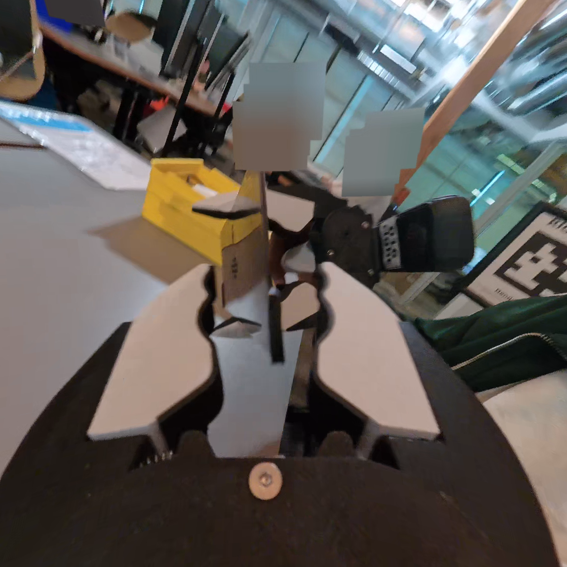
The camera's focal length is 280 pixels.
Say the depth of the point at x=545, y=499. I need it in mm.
About 236 mm
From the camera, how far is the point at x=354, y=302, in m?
About 0.102 m
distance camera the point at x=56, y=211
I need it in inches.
About 15.3 in
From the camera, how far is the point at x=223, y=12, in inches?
About 45.2 in
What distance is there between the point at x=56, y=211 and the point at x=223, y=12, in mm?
About 1251 mm
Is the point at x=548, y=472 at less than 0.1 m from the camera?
Nope
